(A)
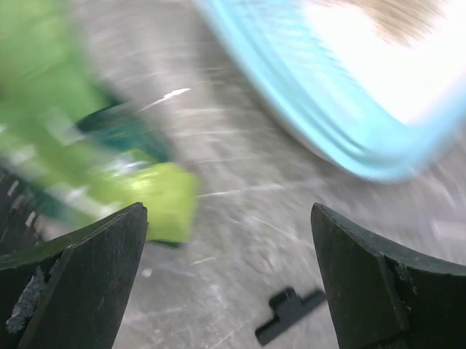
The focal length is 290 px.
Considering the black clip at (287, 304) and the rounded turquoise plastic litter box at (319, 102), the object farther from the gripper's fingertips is the black clip.
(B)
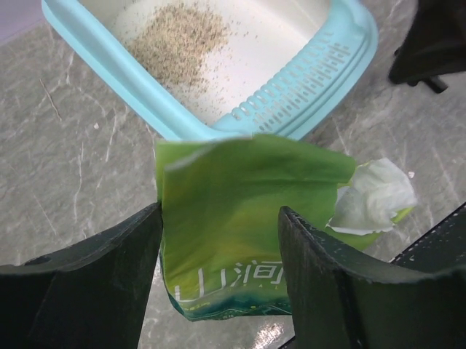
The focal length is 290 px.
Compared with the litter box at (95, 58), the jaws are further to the right in the image.
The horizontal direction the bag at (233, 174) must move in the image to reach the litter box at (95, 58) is left.
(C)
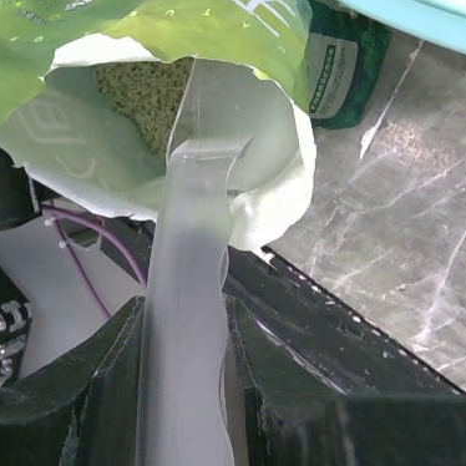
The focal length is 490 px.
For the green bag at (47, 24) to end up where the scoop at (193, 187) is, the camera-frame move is 55 mm to the right, 64 mm down and 22 mm back.
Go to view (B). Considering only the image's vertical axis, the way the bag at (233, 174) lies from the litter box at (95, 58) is down.
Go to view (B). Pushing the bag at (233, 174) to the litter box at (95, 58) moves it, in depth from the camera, farther
